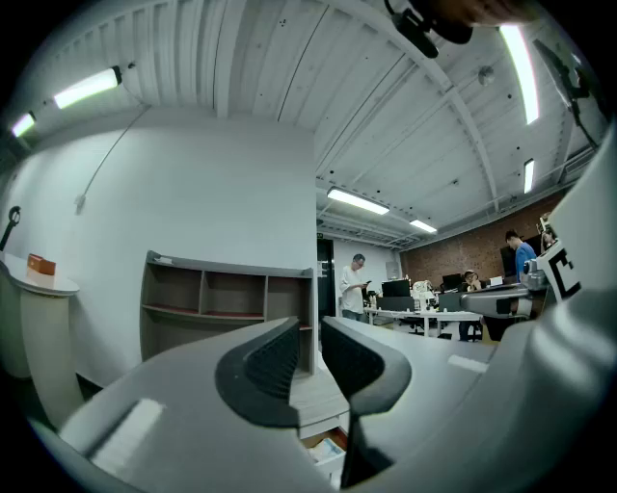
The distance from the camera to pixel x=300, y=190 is 3.6ft.
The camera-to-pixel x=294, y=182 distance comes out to 3.6ft.
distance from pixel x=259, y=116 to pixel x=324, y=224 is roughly 9.8ft
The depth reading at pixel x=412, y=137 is 4.5ft.
